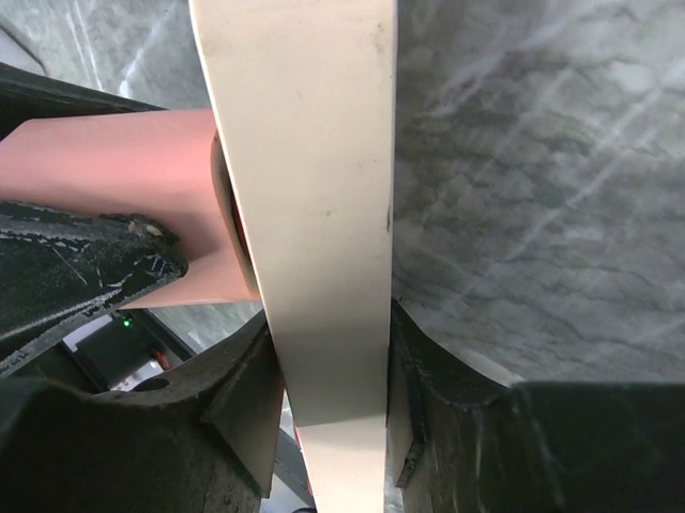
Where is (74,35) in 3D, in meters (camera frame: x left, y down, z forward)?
(0.139, -0.110, 0.209)

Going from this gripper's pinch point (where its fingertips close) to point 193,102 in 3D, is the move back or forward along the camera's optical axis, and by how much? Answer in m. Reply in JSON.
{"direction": "forward", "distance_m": 0.021}

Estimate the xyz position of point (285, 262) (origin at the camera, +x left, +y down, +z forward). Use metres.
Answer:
(0.013, 0.002, 0.084)

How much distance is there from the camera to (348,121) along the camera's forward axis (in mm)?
65

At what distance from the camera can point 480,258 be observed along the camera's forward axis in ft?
0.385

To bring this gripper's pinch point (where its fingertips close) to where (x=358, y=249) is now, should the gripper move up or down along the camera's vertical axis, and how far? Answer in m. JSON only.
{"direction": "up", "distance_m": 0.019}

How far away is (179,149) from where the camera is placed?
7.3 cm

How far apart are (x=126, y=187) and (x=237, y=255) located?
0.075 feet

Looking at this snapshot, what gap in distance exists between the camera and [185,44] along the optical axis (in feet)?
0.500

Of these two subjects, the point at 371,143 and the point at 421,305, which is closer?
the point at 371,143

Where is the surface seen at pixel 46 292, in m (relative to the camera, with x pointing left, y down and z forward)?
(0.057, 0.007, 0.078)

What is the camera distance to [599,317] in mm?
102

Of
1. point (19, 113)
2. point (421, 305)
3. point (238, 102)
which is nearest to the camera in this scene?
point (238, 102)

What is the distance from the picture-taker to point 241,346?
97mm

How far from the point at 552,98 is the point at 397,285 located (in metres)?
0.080

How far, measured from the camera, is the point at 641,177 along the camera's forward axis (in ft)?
0.265

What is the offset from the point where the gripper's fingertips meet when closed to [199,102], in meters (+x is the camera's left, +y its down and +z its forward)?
(0.055, -0.079, 0.018)

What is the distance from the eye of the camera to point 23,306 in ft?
0.263

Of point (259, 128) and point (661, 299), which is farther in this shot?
point (661, 299)

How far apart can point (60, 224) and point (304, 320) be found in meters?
0.051

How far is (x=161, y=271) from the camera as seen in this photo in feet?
0.259

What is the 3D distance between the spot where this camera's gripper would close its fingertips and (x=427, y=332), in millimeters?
34

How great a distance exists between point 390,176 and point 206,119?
0.037 metres

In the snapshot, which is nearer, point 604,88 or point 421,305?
point 604,88

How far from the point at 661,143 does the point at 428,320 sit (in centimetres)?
8.8

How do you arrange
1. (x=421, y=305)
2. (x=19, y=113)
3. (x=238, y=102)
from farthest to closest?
(x=421, y=305) > (x=19, y=113) > (x=238, y=102)
